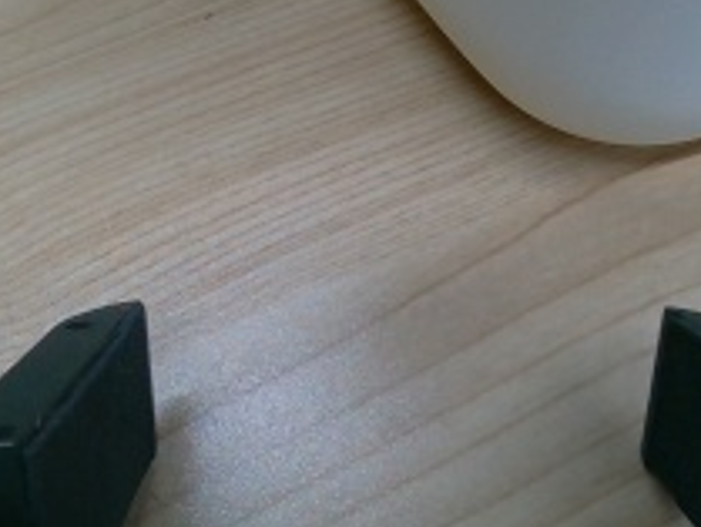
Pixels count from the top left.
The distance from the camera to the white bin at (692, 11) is 10.4 cm.
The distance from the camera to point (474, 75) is 14.4 cm.
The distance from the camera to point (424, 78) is 14.4 cm.
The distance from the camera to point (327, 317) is 11.5 cm.
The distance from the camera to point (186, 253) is 12.0 cm.
